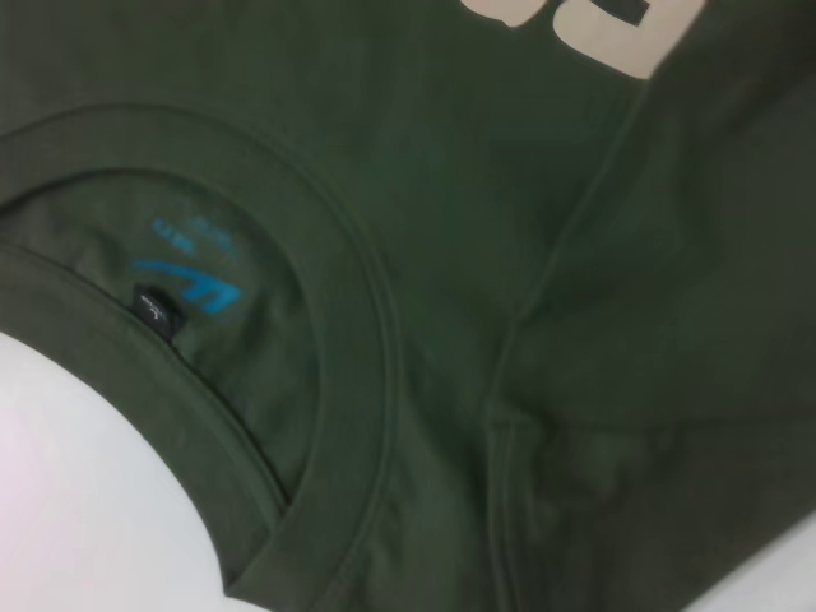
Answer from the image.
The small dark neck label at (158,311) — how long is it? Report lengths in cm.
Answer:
2.0 centimeters.
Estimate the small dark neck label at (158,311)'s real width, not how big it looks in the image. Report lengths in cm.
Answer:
1.1 centimeters.
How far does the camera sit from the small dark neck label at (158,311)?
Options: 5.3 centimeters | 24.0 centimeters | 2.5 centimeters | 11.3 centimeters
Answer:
24.0 centimeters
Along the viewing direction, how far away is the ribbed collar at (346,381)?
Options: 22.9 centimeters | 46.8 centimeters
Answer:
22.9 centimeters
